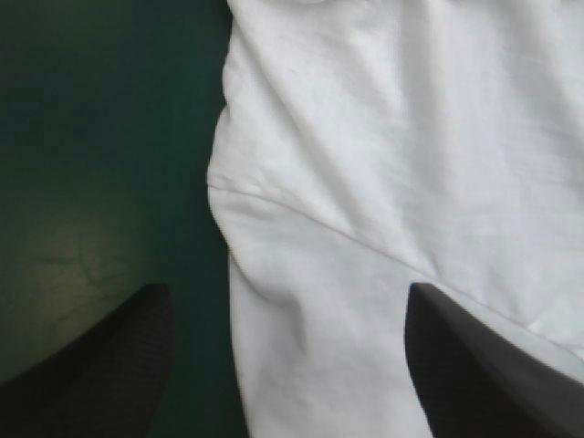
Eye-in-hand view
In camera coordinates, pixel (331, 367) has a depth of 18.5 cm.
Along the camera's viewing axis, pixel (78, 225) is 19.0 cm out.
From the lens, pixel (450, 420) is about 9.3 cm away.
The range from the camera to pixel (196, 322) is 19.0 cm.
The distance between the lens and pixel (236, 281) is 18.9 cm.
